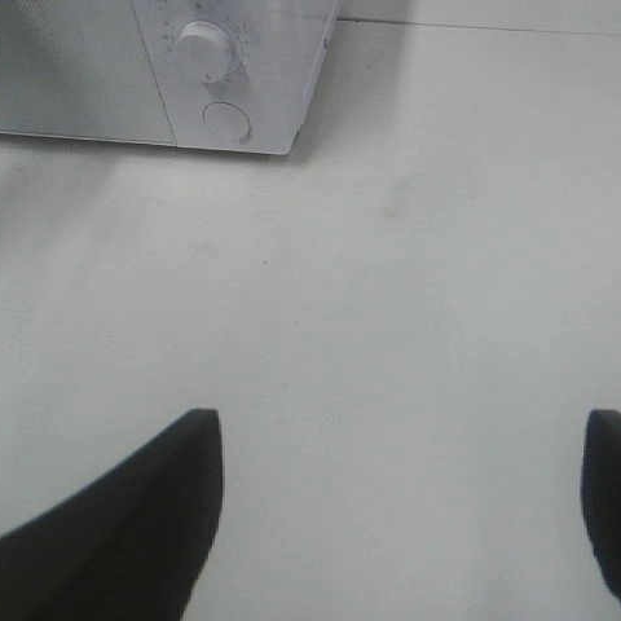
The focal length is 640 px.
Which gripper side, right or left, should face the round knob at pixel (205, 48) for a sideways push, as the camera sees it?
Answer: Left.
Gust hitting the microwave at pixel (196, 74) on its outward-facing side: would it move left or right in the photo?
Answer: Right.
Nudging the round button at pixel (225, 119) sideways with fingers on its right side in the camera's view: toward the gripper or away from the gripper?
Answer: Away from the gripper.
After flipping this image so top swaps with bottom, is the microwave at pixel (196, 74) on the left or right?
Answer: Left.
